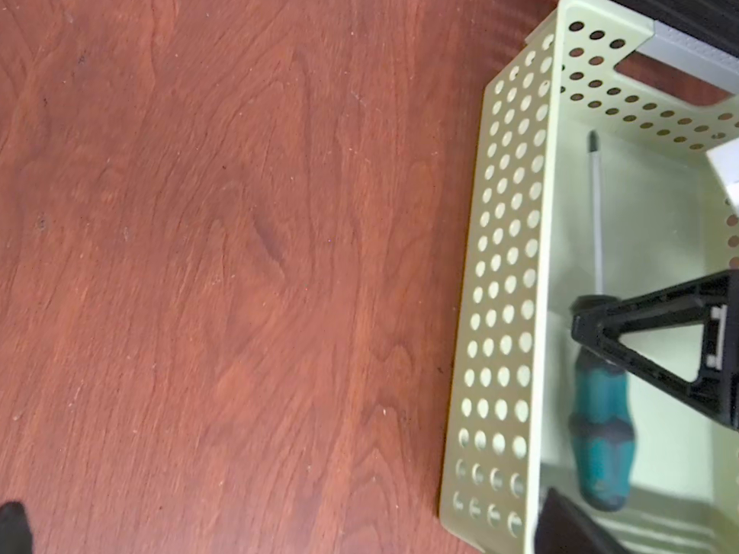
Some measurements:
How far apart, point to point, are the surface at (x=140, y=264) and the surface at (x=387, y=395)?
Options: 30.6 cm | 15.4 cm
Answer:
15.4 cm
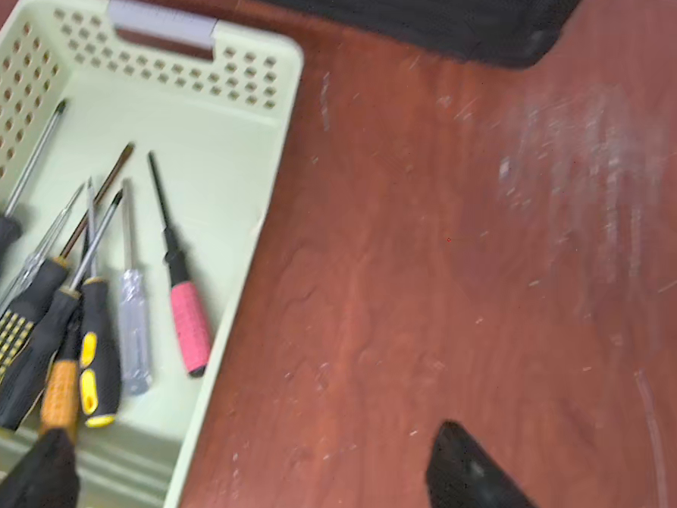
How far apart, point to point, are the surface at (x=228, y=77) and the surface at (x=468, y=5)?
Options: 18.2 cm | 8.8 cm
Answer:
18.2 cm
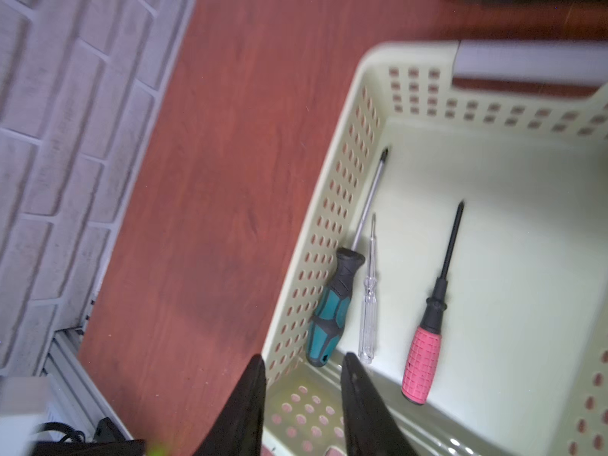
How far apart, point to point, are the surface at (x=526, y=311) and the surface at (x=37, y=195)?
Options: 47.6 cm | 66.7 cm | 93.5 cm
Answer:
66.7 cm
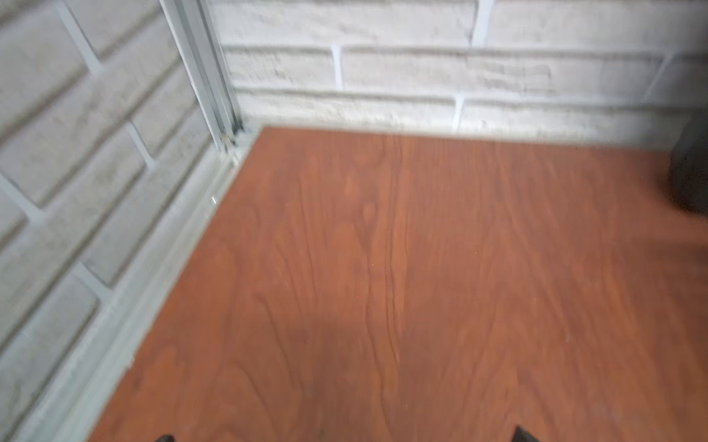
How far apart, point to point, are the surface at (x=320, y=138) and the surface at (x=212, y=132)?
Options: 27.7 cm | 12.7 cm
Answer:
12.7 cm
